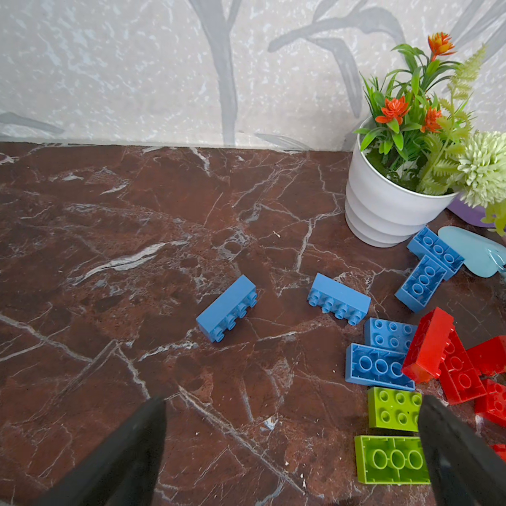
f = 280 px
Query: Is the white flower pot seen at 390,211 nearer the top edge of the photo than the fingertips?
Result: Yep.
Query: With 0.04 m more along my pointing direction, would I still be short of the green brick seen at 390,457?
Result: yep
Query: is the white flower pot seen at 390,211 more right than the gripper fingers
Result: yep
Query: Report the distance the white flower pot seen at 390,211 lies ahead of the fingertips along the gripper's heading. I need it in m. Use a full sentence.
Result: The fingertips would come level with the white flower pot seen at 390,211 after a forward move of 0.231 m.
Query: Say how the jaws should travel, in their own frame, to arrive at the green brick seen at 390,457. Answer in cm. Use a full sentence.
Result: The TCP reaches the green brick seen at 390,457 after a tool-frame translation of 8.7 cm right, 17.0 cm down and 8.2 cm forward.
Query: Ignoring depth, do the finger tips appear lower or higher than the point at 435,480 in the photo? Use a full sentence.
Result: The finger tips are higher in the photo.
